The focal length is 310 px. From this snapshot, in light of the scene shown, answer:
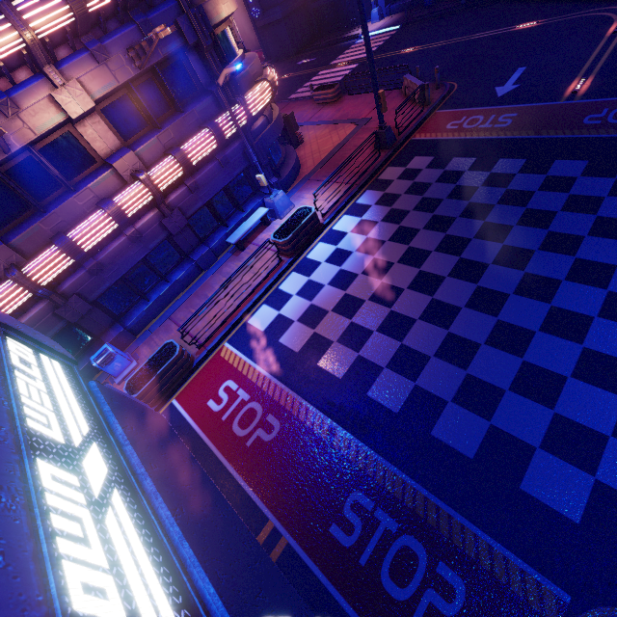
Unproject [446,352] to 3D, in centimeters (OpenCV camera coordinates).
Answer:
(370, 117, 825)

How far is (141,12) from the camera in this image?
397 inches

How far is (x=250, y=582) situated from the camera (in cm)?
145

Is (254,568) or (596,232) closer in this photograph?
(254,568)

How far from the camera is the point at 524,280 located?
8.71 m

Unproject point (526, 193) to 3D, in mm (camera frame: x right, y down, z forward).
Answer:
(7543, -3979, 10656)

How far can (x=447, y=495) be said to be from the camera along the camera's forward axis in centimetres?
640

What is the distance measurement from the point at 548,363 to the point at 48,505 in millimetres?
8969

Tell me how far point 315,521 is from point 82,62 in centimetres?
1445

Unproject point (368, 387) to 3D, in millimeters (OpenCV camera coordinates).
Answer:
(1649, 2151, 8445)

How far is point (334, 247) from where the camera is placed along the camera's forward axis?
1262 cm

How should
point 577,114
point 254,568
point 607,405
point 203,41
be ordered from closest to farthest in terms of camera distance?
point 254,568, point 607,405, point 203,41, point 577,114

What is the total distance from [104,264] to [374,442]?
11338 mm

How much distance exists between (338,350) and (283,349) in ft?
6.35

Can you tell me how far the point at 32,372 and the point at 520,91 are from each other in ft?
67.3

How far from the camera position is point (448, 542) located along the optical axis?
19.5ft

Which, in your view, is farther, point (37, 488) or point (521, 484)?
point (521, 484)

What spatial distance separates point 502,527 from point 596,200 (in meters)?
9.80

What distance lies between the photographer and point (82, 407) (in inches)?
75.8

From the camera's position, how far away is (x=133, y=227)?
39.2ft

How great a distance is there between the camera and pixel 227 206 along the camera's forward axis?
15.2 m

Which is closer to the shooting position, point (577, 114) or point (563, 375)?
point (563, 375)

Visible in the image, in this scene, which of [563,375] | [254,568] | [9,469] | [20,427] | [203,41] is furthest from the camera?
[203,41]
